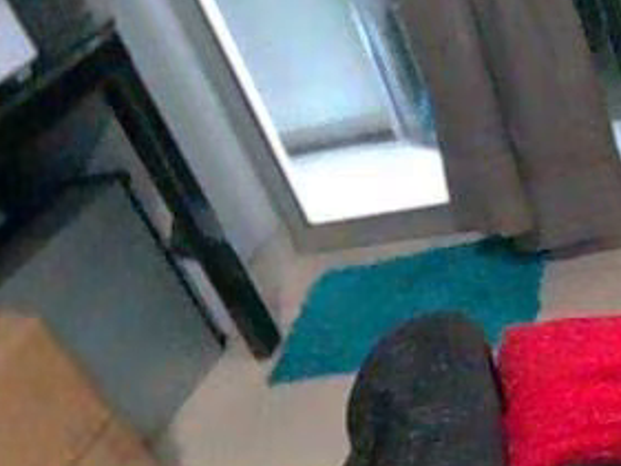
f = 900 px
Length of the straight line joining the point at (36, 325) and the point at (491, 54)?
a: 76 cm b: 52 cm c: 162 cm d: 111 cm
a: 76 cm
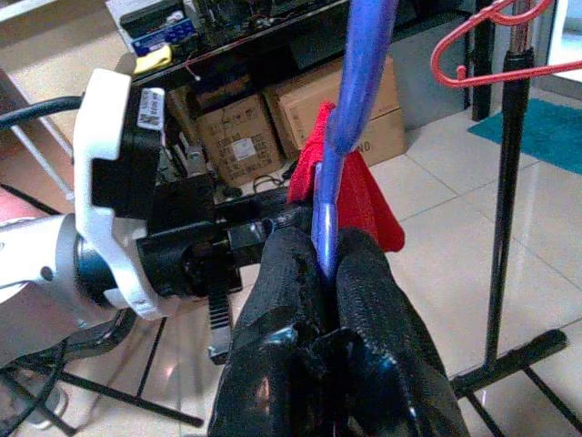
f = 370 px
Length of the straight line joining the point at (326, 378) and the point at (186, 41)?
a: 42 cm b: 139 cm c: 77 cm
b: 139 cm
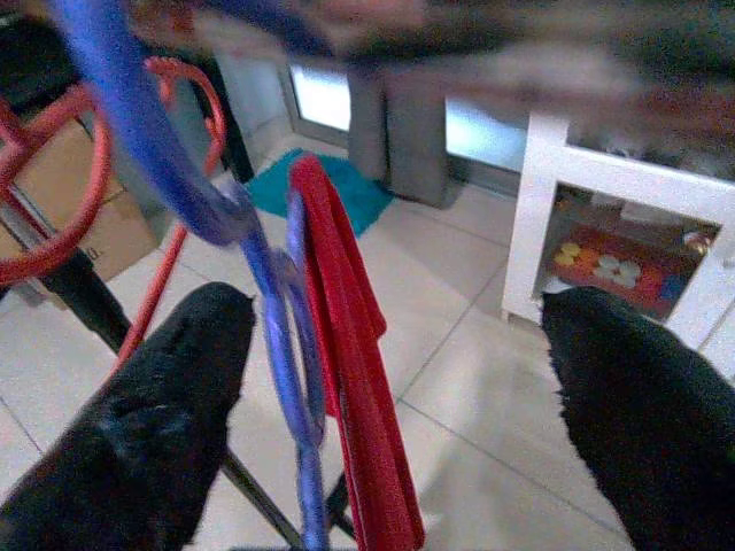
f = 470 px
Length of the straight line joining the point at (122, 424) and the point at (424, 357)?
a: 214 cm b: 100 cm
b: 100 cm
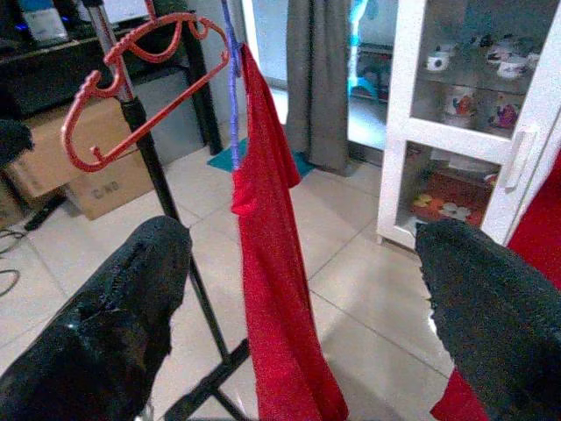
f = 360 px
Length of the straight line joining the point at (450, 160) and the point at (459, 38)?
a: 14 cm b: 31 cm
b: 31 cm
